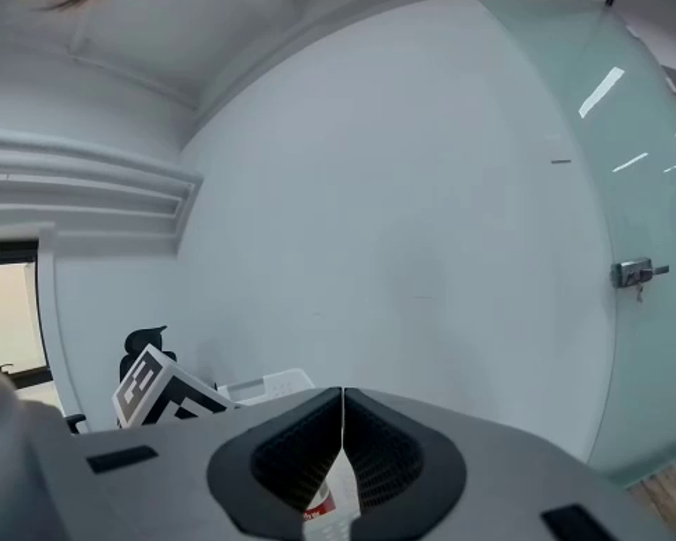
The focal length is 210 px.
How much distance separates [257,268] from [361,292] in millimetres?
577

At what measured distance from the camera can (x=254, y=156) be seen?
108.6 centimetres

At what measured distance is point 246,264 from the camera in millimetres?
1104

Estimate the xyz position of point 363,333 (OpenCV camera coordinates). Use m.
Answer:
(0.101, 0.256, 0.823)

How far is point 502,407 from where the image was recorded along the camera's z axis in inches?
22.79

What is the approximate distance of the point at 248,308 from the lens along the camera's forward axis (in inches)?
43.25

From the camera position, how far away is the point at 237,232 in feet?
3.72

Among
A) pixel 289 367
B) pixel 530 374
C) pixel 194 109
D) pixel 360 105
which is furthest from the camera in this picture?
pixel 194 109

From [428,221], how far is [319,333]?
2.113 feet

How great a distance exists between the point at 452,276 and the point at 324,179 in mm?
661

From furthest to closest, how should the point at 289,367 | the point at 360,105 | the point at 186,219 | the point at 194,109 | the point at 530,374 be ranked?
the point at 194,109
the point at 186,219
the point at 289,367
the point at 360,105
the point at 530,374

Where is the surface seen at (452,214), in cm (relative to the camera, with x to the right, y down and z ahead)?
(40.1, -20.3, 67.9)

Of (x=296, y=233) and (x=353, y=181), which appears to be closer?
(x=353, y=181)

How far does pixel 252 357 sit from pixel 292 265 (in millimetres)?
597

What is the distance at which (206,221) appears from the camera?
50.29 inches

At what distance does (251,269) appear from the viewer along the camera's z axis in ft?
3.55

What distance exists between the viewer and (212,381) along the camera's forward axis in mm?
1303

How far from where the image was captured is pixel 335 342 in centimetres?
87.6

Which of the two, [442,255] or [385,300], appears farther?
[385,300]

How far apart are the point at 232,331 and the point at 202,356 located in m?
0.47

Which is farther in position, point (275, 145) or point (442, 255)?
point (275, 145)

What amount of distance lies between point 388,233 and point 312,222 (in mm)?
338

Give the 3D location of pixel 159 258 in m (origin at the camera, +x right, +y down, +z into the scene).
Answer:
(-1.401, -0.107, 1.380)
